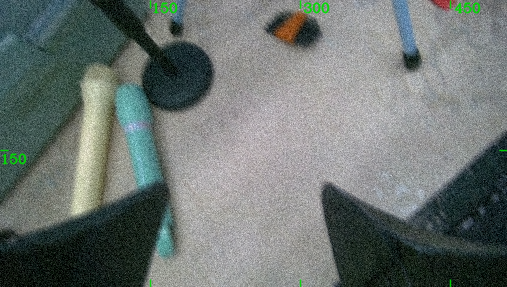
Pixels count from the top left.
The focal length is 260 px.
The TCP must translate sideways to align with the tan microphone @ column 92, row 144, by 0.219 m to the left.
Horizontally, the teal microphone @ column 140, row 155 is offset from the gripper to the left.
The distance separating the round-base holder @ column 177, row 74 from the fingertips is 0.277 m.
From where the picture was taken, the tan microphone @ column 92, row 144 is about 0.354 m away.
